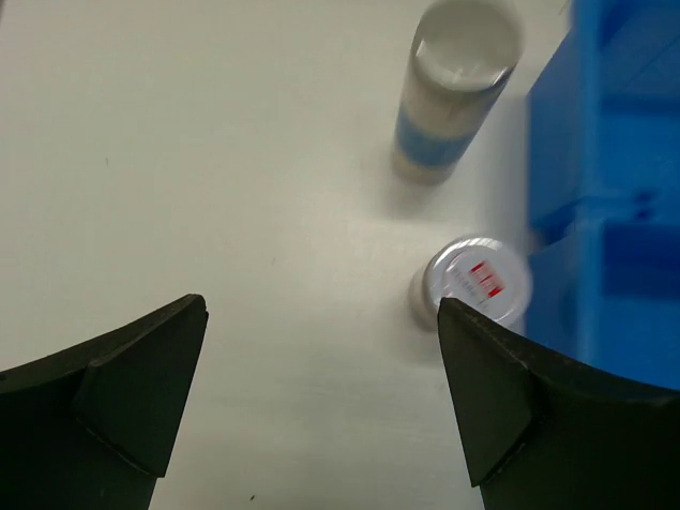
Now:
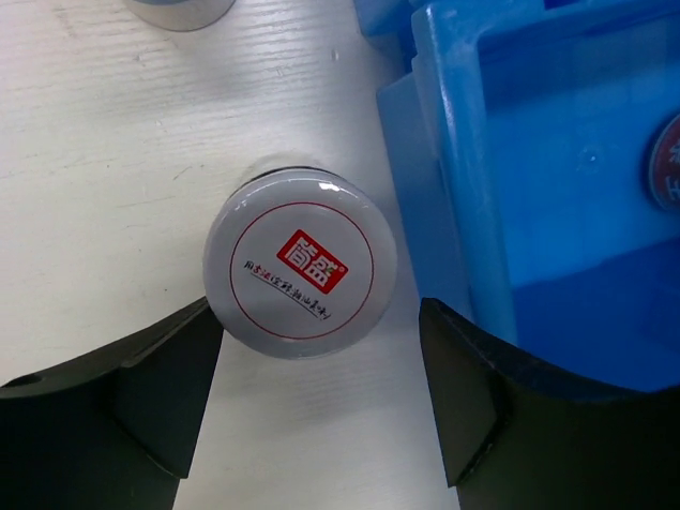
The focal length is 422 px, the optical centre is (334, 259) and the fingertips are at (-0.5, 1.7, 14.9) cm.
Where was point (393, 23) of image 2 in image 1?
[552, 219]
